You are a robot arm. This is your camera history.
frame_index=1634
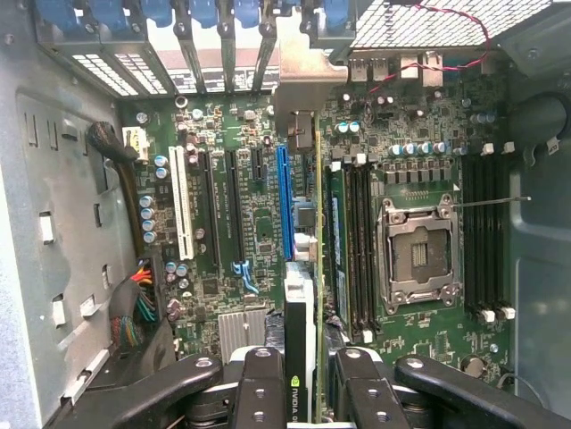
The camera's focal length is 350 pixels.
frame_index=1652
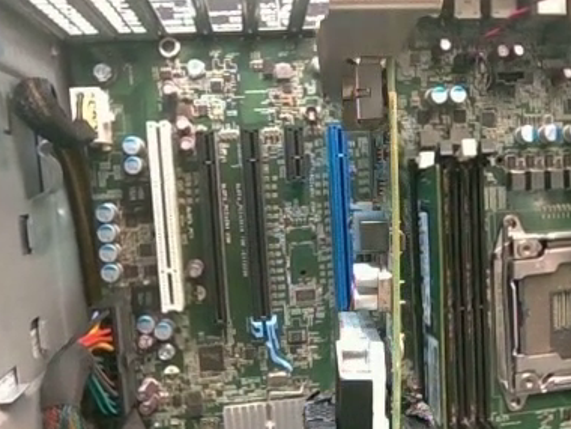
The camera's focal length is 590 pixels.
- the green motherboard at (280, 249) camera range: 28.8 cm
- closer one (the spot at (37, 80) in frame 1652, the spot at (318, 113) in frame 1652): the spot at (37, 80) in frame 1652
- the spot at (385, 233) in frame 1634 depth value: 30.0 cm
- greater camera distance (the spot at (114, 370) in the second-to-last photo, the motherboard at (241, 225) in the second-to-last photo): the motherboard at (241, 225) in the second-to-last photo
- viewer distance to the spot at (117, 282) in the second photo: 28.3 cm
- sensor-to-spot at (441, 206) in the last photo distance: 26.2 cm
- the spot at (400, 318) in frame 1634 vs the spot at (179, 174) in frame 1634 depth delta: 5.0 cm
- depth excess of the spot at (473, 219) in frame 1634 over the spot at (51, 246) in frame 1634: 15.6 cm
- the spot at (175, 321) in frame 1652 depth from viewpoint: 28.6 cm
